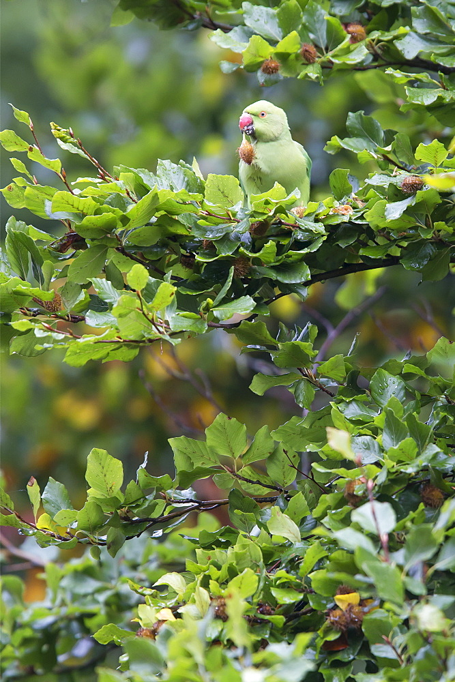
I want to know how far the green parakeet near x=271, y=153 is from the camera. approx. 124.2 cm
Checking: how far is the green leaf near x=285, y=272 from the green parakeet near x=271, y=153? approx. 30.3 cm
Compute the norm of the vector from pixel x=273, y=485 to pixel x=23, y=346. approx. 27.4 cm
What's the camera depth reading for the green leaf near x=285, y=272? approx. 98.1 cm
So how far is pixel x=105, y=229 from pixel x=166, y=490? approx. 24.9 cm
In this picture, how far from the camera is pixel x=166, y=490? approx. 100.8 cm
i need the depth for pixel x=273, y=485 approx. 103.9 cm
Would pixel x=23, y=346 be more than 50 cm from the camera in this shot? (Y/N) Y
